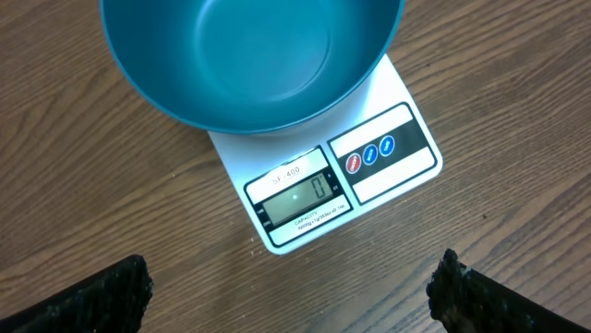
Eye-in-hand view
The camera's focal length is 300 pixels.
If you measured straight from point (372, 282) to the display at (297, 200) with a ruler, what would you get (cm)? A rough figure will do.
9 centimetres
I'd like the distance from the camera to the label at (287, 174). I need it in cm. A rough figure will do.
I'd estimate 23 centimetres.
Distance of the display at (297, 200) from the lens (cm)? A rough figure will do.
It's about 23 centimetres away.
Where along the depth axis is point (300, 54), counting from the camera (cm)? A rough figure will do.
Maybe 22 centimetres.
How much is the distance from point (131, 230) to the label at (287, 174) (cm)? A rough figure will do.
I get 15 centimetres.
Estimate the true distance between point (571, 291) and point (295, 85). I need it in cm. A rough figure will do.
They're about 26 centimetres apart.
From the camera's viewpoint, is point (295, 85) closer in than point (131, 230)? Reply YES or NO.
YES
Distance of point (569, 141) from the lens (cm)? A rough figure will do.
Maybe 24 centimetres.
